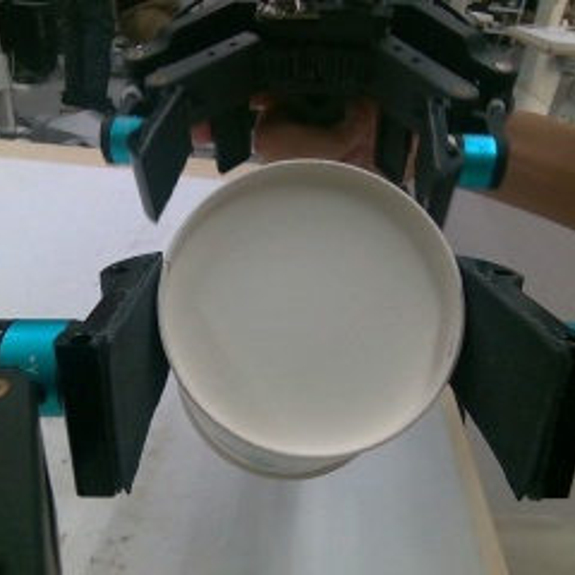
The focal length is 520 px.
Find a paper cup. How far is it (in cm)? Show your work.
Location: (312, 293)
Edges: (242, 178), (375, 444)
Apparent span = sqrt((375 - 242)^2 + (444 - 178)^2) = 297 px
Real span: about 5.4 cm
Distance = focal length * real span / apparent span = 520 * 5.4 / 297 = 9.5 cm
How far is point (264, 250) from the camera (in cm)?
9.9
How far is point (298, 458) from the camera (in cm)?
8.6
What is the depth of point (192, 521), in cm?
21.6
